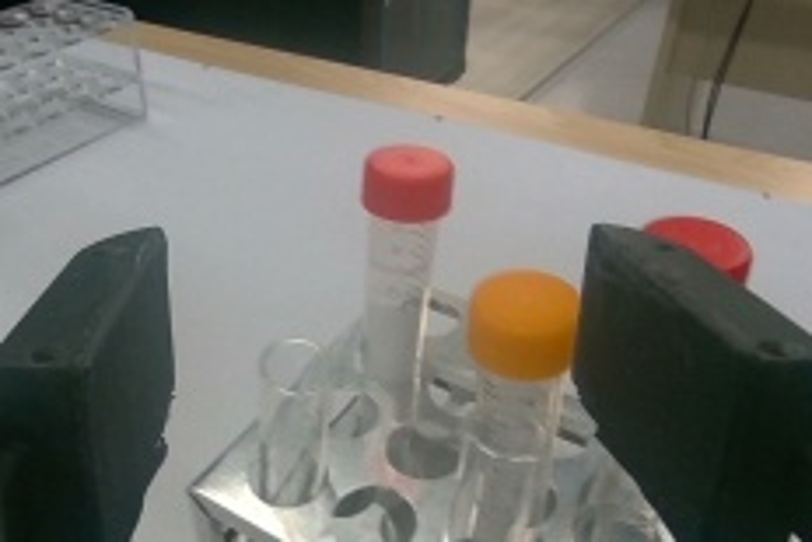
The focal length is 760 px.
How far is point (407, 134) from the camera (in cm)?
49.1
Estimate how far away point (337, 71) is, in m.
0.636
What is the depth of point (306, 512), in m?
0.170
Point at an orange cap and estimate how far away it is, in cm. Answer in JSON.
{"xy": [526, 298], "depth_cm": 14.0}
